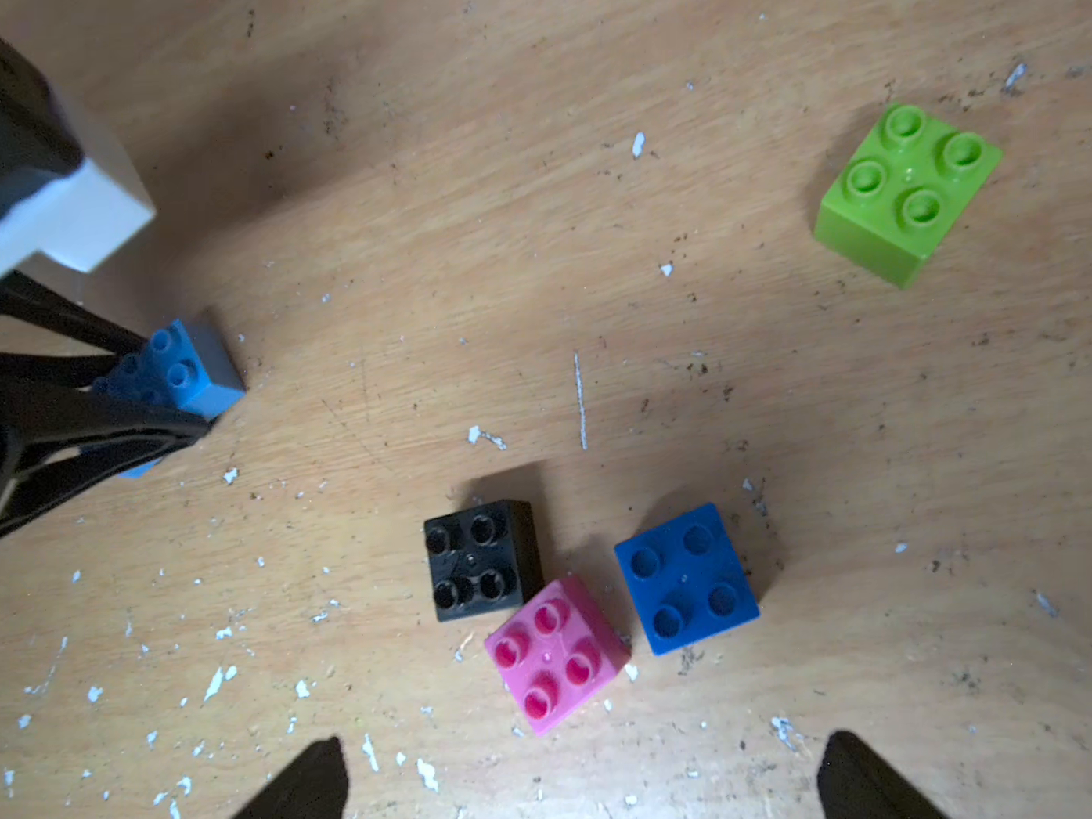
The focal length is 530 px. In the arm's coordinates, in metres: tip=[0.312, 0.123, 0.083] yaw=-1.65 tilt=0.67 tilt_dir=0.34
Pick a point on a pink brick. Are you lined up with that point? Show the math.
Pink brick: pixel (554, 655)
Spot straight below the gripper: (642, 673)
Error right in the image ≈ -0.023 m
Error up in the image ≈ 0.007 m
Image right, in the arm's axes = (cos(yaw), sin(yaw)) = (cos(-1.65), sin(-1.65)) = (-0.079, -0.997)
Image up, in the arm's axes = (-sin(yaw), cos(yaw)) = (0.997, -0.079)
Move = error right * image right + error up * image up = -0.023 * (-0.079, -0.997) + 0.007 * (0.997, -0.079) = (0.009, 0.022) m
Target = tip + move = (0.312, 0.123) + (0.009, 0.022) = (0.321, 0.145) m
Distance to move = sqrt(0.009^2 + 0.022^2) = 0.024 m
Lined up (within 0.02 m)? 0.024 >= 0.02, so no
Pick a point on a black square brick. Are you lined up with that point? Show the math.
Black square brick: pixel (481, 561)
Spot straight below the gripper: (642, 673)
Error right in the image ≈ -0.048 m
Error up in the image ≈ 0.032 m
Image right, in the arm's axes = (cos(yaw), sin(yaw)) = (cos(-1.65), sin(-1.65)) = (-0.079, -0.997)
Image up, in the arm's axes = (-sin(yaw), cos(yaw)) = (0.997, -0.079)
Move = error right * image right + error up * image up = -0.048 * (-0.079, -0.997) + 0.032 * (0.997, -0.079) = (0.036, 0.045) m
Target = tip + move = (0.312, 0.123) + (0.036, 0.045) = (0.348, 0.168) m
Distance to move = sqrt(0.036^2 + 0.045^2) = 0.058 m
Lined up (within 0.02 m)? 0.058 >= 0.02, so no
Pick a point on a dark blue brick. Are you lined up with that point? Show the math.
Dark blue brick: pixel (686, 579)
Spot straight below the gripper: (642, 673)
Error right in the image ≈ 0.016 m
Error up in the image ≈ 0.028 m
Image right, in the arm's axes = (cos(yaw), sin(yaw)) = (cos(-1.65), sin(-1.65)) = (-0.079, -0.997)
Image up, in the arm's axes = (-sin(yaw), cos(yaw)) = (0.997, -0.079)
Move = error right * image right + error up * image up = 0.016 * (-0.079, -0.997) + 0.028 * (0.997, -0.079) = (0.027, -0.018) m
Target = tip + move = (0.312, 0.123) + (0.027, -0.018) = (0.339, 0.105) m
Distance to move = sqrt(0.027^2 + (-0.018)^2) = 0.032 m
Lined up (within 0.02 m)? 0.032 >= 0.02, so no
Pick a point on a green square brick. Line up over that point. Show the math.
Green square brick: pixel (907, 190)
Spot straight below the gripper: (642, 673)
Error right in the image ≈ 0.076 m
Error up in the image ≈ 0.124 m
Image right, in the arm's axes = (cos(yaw), sin(yaw)) = (cos(-1.65), sin(-1.65)) = (-0.079, -0.997)
Image up, in the arm's axes = (-sin(yaw), cos(yaw)) = (0.997, -0.079)
Move = error right * image right + error up * image up = 0.076 * (-0.079, -0.997) + 0.124 * (0.997, -0.079) = (0.118, -0.086) m
Target = tip + move = (0.312, 0.123) + (0.118, -0.086) = (0.430, 0.037) m
Distance to move = sqrt(0.118^2 + (-0.086)^2) = 0.146 m
Lined up before the move (within 0.02 m)? 0.146 >= 0.02, so no
